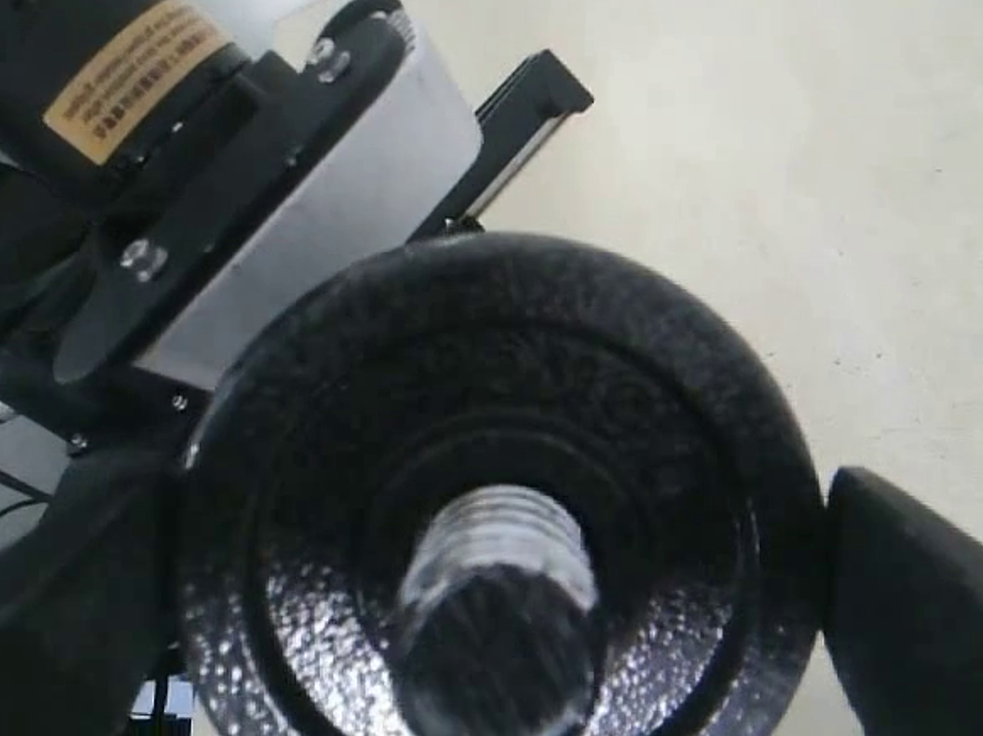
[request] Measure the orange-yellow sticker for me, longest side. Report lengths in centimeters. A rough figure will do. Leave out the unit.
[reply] 4
